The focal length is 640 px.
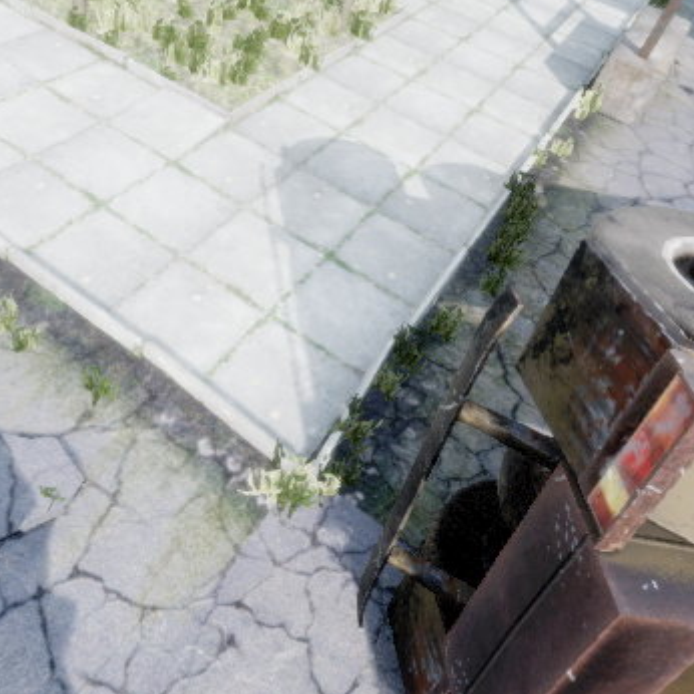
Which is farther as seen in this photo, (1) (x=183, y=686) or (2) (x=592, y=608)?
(1) (x=183, y=686)

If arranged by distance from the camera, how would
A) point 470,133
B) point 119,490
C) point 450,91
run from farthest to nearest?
point 450,91 > point 470,133 > point 119,490

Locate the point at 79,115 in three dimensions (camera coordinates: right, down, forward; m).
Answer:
(-3.00, -2.59, 6.58)

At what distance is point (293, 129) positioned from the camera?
7.40 m

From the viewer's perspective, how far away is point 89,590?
13.0 ft

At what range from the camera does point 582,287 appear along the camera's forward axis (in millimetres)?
2568

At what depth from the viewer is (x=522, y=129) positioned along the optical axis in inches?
341

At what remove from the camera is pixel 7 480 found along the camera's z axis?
4106 mm

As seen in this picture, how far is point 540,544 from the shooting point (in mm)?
2734

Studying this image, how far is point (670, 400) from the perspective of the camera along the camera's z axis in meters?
2.12

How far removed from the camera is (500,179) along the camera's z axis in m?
7.76

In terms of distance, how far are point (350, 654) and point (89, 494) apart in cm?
188

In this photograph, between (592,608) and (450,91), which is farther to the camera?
(450,91)

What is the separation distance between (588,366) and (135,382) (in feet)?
11.1

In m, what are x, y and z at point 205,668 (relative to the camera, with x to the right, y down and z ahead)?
(-0.83, 1.77, 3.91)

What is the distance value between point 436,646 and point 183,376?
2.40 m

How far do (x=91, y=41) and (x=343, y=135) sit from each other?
11.3 ft

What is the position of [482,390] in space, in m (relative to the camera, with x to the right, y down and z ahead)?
(1.10, 0.31, 5.68)

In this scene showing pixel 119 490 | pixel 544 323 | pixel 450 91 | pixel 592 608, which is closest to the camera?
pixel 592 608

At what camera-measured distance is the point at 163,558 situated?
4174mm

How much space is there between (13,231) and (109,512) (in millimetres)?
2764

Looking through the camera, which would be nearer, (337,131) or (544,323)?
(544,323)

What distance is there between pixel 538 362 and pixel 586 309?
1.22 feet
